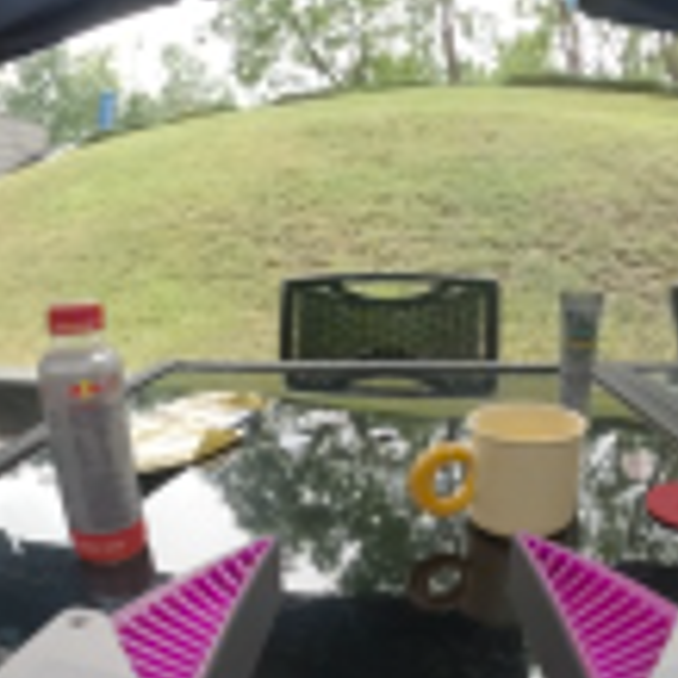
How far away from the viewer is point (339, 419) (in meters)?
0.659

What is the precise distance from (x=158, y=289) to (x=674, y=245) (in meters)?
3.757

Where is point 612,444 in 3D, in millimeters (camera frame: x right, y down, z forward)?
(293, 116, 528)

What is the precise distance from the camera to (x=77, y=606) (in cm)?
28.4

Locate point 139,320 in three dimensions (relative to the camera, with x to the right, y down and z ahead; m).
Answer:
(-1.365, -0.124, 3.556)

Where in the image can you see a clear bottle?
(90, 444)

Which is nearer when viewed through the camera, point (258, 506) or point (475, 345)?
point (258, 506)

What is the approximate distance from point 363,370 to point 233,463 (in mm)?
410

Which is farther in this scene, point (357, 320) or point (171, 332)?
point (171, 332)

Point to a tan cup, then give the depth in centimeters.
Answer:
(525,469), 34.6 centimeters

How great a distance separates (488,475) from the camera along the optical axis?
0.360m

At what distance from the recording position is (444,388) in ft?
2.548

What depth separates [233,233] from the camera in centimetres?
400.1

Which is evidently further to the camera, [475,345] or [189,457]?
[475,345]

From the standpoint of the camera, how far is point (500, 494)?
356 mm

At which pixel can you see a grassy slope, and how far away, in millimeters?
[432, 195], 4004 millimeters

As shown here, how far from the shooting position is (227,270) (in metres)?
3.754

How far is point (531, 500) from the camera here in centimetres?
34.9

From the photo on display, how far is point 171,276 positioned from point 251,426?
11.123 ft

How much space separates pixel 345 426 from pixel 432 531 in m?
0.260
